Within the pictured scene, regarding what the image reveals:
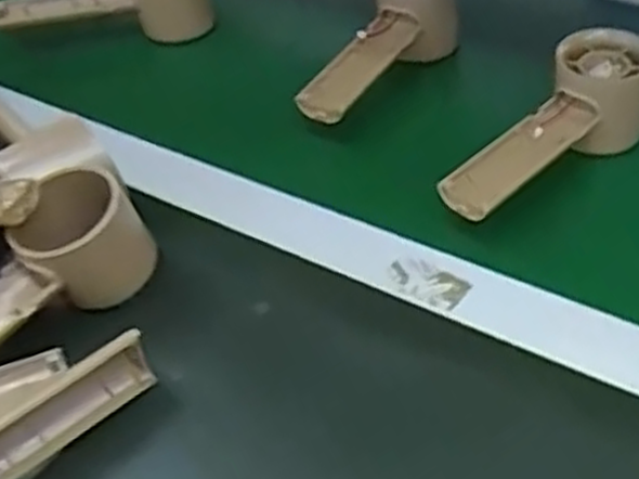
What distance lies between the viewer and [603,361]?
39.6 cm

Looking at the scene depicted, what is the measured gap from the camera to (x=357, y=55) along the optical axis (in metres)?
0.57

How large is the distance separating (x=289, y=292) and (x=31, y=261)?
12.5cm

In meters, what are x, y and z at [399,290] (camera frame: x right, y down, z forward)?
(0.042, 0.027, 0.452)

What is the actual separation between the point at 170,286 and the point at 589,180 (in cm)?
25.2

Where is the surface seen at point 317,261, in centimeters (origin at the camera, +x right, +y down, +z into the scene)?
(0.0, 1.2, 48.1)

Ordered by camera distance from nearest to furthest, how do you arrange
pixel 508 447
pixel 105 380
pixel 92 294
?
pixel 508 447
pixel 105 380
pixel 92 294

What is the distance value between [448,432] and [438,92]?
31.4cm

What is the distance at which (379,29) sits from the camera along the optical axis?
586 millimetres

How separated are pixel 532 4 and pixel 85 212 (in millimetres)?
340

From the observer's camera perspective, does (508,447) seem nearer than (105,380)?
Yes

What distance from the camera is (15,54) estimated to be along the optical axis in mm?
682

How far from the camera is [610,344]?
1.328 ft

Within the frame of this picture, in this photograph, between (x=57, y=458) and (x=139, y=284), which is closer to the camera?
(x=57, y=458)

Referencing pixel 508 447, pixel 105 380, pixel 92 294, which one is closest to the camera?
pixel 508 447

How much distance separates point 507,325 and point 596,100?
153 mm

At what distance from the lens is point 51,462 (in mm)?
405

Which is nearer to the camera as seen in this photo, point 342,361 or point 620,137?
point 342,361

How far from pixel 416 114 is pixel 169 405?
306mm

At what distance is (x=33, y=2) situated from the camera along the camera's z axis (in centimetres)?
68.3

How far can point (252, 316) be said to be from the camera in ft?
1.47

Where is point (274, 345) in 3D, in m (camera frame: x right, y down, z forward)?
(-0.022, 0.052, 0.433)

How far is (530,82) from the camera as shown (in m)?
0.63
